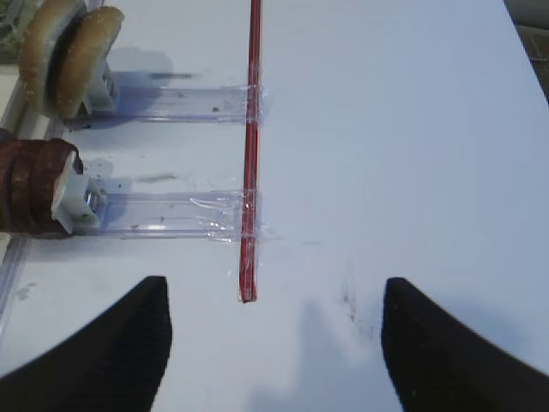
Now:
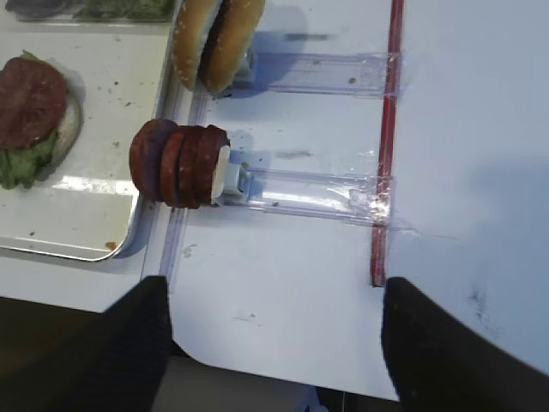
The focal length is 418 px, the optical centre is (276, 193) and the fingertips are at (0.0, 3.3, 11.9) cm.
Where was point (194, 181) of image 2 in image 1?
[31, 192]
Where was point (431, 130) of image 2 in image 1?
[290, 148]
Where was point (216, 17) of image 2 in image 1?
[66, 27]
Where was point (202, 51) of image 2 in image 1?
[49, 58]
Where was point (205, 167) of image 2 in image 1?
[45, 176]
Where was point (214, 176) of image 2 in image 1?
[56, 185]
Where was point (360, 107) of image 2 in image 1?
[224, 133]
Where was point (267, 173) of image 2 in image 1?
[126, 198]
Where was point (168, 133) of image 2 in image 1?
[3, 141]
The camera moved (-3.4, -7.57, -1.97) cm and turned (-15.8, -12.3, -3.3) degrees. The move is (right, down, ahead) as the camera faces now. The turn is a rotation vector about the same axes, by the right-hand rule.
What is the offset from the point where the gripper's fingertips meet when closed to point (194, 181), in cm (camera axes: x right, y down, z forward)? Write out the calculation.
Match in image 1: (31, 192)
Lens distortion: small
Without the rotation = (31, 192) rotated by (15.8, 12.3, 3.3) degrees = (136, 68)
Parallax in y = 68 − 181 = -113 px
Pixels from centre = 68 − 193 = -125 px
Depth = (focal length × move down − pixels from centre × move ahead) / parallax = (418 × (-7.57) − (-125) × (-1.97)) / (-113) = (-3164.26 − 246.25) / (-113) = -3410.51 / (-113) = 30.2 cm
Right of the camera = (x − centre x) × depth / focal length = (194 − 276) × 30.2 / 418 = -5.9 cm
Down from the camera = (y − centre y) × depth / focal length = (181 − 193) × 30.2 / 418 = -0.9 cm
Offset = (right, down, depth) − fingertips = (-5.9, -0.9, 30.2) − (0.0, 3.3, 11.9) = (-5.9, -4.2, 18.3) cm
Between the fingers? no
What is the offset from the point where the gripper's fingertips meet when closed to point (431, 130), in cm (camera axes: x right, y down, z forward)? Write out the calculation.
Match in image 1: (290, 148)
Lens distortion: small
Without the rotation = (290, 148) rotated by (15.8, 12.3, 3.3) degrees = (393, 24)
Parallax in y = 24 − 130 = -106 px
Pixels from centre = 24 − 193 = -169 px
Depth = (focal length × move down − pixels from centre × move ahead) / parallax = (418 × (-7.57) − (-169) × (-1.97)) / (-106) = (-3164.26 − 332.93) / (-106) = -3497.19 / (-106) = 33.0 cm
Right of the camera = (x − centre x) × depth / focal length = (431 − 276) × 33.0 / 418 = 12.2 cm
Down from the camera = (y − centre y) × depth / focal length = (130 − 193) × 33.0 / 418 = -5.0 cm
Offset = (right, down, depth) − fingertips = (12.2, -5.0, 33.0) − (0.0, 3.3, 11.9) = (12.2, -8.3, 21.1) cm
Between the fingers? no
